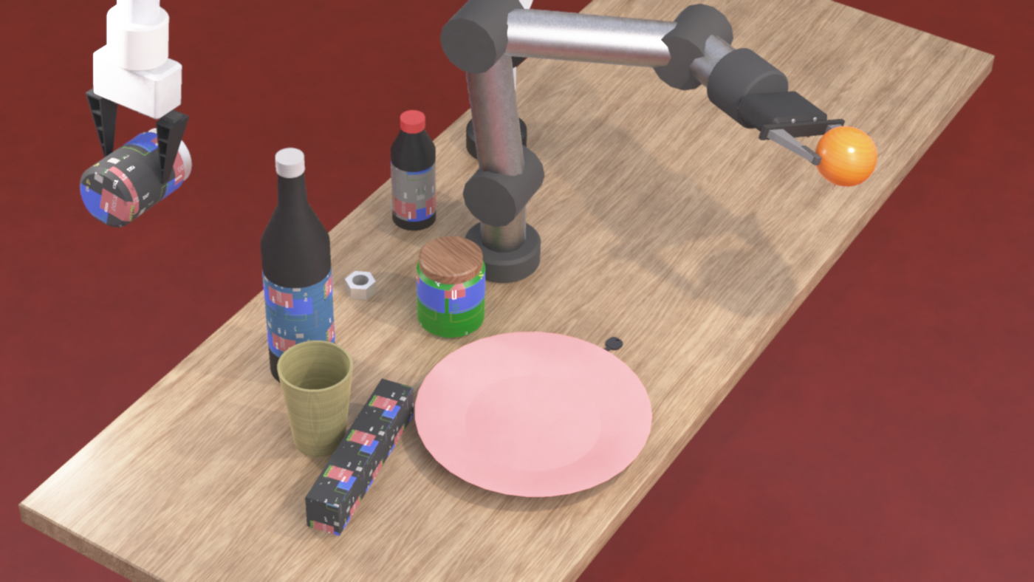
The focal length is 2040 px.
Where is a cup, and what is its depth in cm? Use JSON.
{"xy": [316, 394], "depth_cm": 216.1}
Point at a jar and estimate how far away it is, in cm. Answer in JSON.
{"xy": [131, 180], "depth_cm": 237.7}
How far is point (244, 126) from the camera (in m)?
3.78
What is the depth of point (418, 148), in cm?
246.9
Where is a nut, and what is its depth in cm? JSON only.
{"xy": [356, 287], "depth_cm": 243.0}
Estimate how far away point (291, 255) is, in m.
2.20
